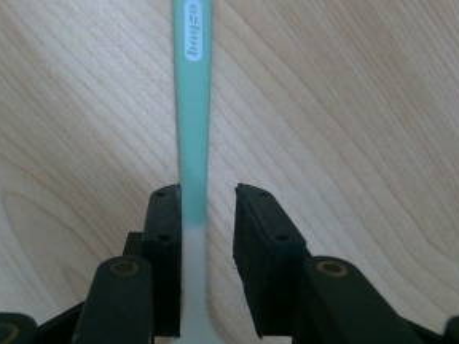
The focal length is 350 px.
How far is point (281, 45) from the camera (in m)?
0.143
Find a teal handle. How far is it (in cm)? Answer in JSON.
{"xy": [190, 110], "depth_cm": 13.7}
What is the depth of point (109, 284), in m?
0.066
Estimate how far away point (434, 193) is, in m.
0.149
